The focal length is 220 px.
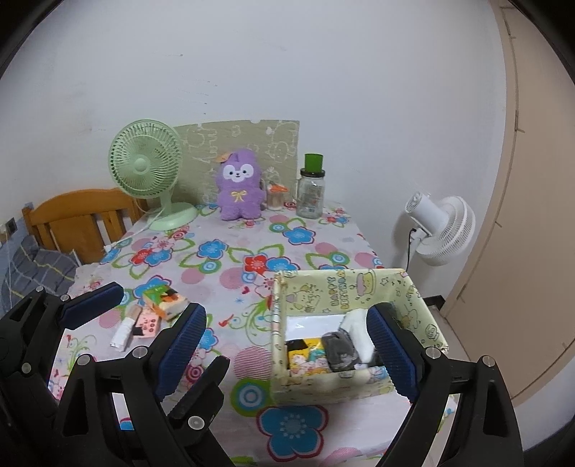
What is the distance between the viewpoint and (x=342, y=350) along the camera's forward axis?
24.5 cm

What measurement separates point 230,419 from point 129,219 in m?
0.830

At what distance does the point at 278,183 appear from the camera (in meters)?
0.737

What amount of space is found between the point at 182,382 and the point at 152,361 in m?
0.243

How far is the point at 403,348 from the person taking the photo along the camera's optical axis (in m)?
0.073

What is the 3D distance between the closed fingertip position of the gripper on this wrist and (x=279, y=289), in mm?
142

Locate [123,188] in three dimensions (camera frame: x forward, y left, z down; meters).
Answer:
(0.468, 0.441, -0.158)

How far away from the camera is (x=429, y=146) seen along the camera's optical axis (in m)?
0.680

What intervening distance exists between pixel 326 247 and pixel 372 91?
1.859ft

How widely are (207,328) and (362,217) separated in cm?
70.8

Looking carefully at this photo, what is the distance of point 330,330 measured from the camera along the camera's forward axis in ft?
1.040

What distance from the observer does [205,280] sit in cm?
41.6

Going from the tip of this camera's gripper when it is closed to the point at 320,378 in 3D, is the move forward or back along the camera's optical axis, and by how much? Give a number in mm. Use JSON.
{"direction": "forward", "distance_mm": 39}

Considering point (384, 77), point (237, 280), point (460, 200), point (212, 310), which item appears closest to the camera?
point (212, 310)

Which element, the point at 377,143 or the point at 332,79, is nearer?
the point at 332,79

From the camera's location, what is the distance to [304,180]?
0.608 m

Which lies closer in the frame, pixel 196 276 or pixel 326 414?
pixel 326 414

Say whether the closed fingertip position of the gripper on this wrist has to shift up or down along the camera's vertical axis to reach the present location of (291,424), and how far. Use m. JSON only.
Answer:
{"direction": "down", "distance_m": 0.177}

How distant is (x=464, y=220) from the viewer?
559mm

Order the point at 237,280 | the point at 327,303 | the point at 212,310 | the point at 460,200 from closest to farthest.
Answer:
the point at 327,303
the point at 212,310
the point at 237,280
the point at 460,200

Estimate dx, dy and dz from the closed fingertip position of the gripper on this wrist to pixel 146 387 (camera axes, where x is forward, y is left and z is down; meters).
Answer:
(-0.078, 0.047, 0.010)

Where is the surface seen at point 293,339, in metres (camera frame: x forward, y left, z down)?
(0.281, -0.010, 0.126)

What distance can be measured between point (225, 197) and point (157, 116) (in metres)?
0.390

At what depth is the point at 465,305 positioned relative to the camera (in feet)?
3.212

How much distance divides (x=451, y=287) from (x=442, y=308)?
0.508ft

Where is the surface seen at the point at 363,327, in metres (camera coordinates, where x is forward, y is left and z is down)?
(0.287, -0.110, 0.115)

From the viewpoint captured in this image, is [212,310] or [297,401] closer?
[297,401]
